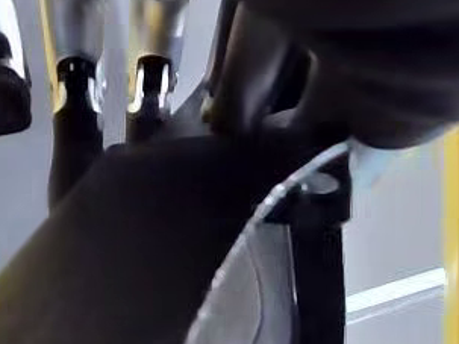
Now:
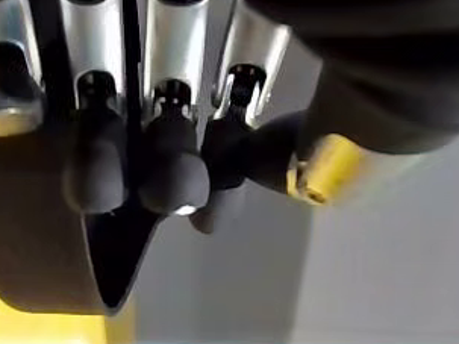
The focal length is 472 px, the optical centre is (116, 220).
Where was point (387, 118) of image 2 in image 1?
on the gripper
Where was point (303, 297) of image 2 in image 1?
hidden
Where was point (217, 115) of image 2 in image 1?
on the gripper
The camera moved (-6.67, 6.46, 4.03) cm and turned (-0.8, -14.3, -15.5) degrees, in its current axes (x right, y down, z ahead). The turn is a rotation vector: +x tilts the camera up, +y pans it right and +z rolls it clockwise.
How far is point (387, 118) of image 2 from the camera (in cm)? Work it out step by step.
Same point in image 1: it moves with the camera, so can't triangulate
Depth by eye ~ 6.8 cm
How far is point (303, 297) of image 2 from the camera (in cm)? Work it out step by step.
Same point in image 1: hidden, so can't triangulate
Depth by eye ~ 85.8 cm
